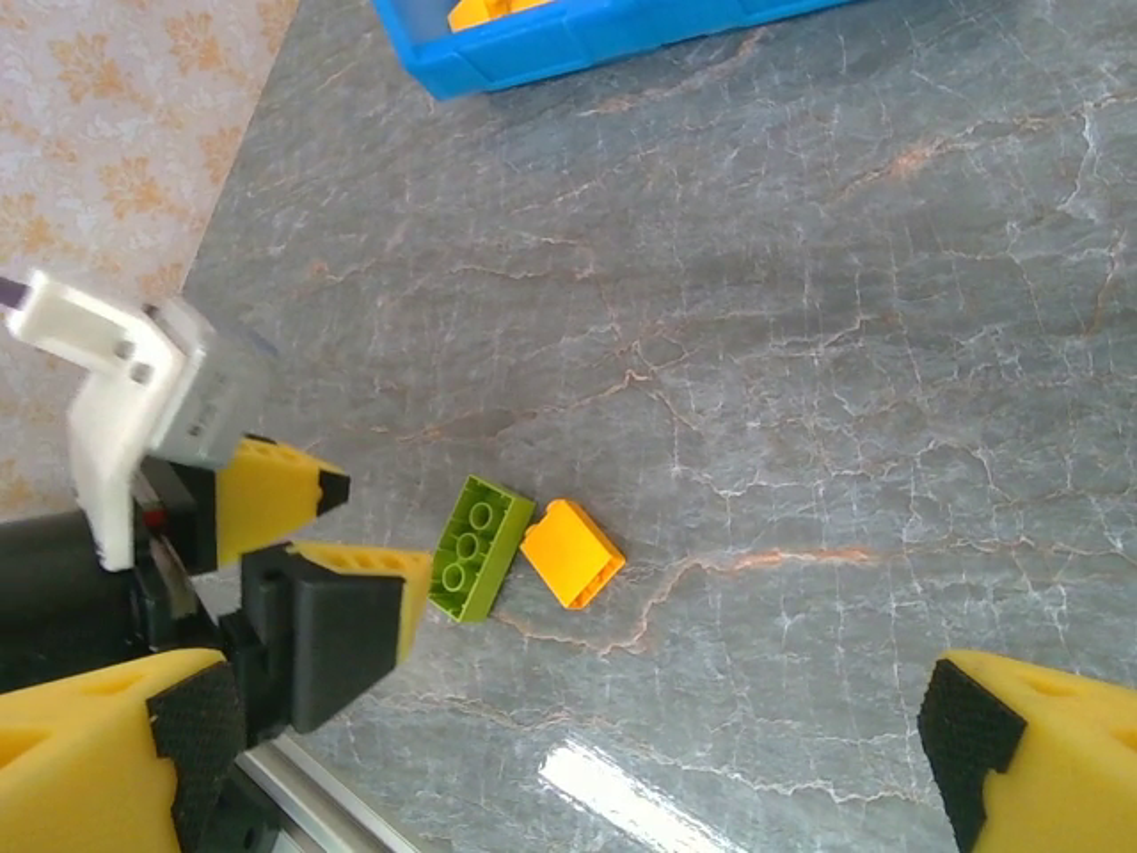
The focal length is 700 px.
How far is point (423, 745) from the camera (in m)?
0.34
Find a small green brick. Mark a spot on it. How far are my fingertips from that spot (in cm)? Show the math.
Where the fingertips would meet: at (578, 682), depth: about 9.3 cm
Small green brick: at (480, 542), depth: about 32.9 cm
Forward = object depth - fingertip depth = 32.9 - 9.3 = 23.6 cm
Right of the fingertips: about -4.5 cm
Down from the fingertips: about 2.3 cm
Distance = sqrt(forward^2 + right^2 + down^2) = sqrt(23.6^2 + (-4.5)^2 + 2.3^2) = 24.1 cm
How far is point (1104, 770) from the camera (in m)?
0.06
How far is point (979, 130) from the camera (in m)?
0.28
